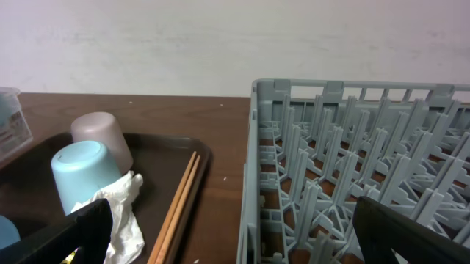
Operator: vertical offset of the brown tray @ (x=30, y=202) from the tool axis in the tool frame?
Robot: down 5.6 inches
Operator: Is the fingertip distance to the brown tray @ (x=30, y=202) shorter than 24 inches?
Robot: yep
